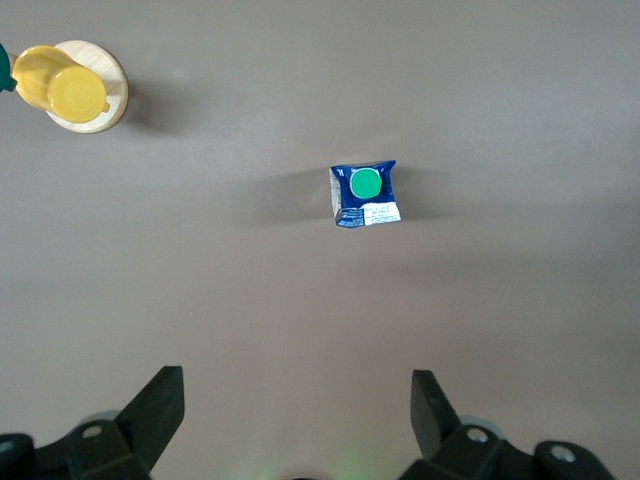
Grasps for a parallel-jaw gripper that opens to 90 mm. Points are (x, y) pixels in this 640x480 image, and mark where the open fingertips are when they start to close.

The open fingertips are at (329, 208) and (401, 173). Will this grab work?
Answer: Yes

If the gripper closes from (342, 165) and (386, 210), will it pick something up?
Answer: No

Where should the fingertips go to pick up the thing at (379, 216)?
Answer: [[330, 197], [399, 189]]

